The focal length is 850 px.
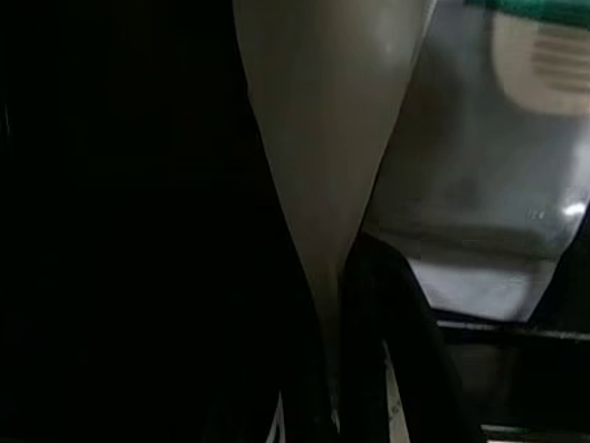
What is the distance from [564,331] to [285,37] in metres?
0.098

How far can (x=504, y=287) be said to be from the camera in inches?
6.81

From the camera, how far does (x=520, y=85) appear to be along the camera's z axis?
15.0cm

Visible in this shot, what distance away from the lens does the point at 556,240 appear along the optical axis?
16.6 centimetres

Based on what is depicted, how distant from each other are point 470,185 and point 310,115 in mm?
54

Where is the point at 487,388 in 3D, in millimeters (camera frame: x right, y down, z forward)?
(38, 33, 167)

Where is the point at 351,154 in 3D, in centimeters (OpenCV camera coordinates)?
(0.8, -0.9, 11.9)

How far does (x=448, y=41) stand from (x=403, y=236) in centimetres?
4.0

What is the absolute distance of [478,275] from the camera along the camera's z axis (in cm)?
17.2

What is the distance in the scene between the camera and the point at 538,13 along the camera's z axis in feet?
0.469

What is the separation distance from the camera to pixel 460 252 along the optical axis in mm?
169

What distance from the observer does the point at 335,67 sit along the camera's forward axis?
0.117 m

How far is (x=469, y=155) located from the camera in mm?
158

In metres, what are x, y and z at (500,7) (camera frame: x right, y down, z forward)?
(0.033, -0.034, 0.143)

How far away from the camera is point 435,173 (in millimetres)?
161
